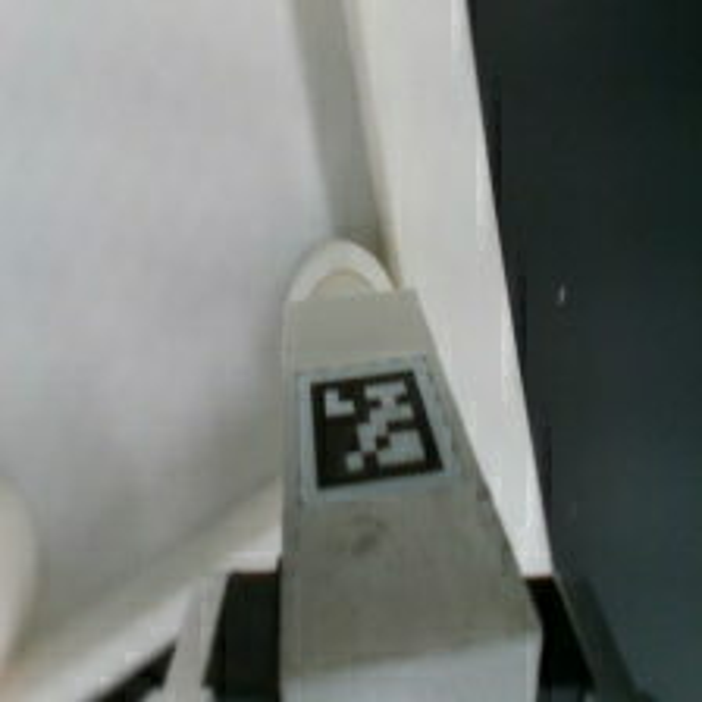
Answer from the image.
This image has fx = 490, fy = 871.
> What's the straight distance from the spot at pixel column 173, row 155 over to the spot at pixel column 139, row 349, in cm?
3.5 cm
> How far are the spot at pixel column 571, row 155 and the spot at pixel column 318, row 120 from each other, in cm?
8.4 cm
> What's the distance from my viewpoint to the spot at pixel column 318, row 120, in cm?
15.1 cm
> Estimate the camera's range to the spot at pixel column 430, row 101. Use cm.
12.9 cm
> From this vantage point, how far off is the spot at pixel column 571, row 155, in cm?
16.4 cm
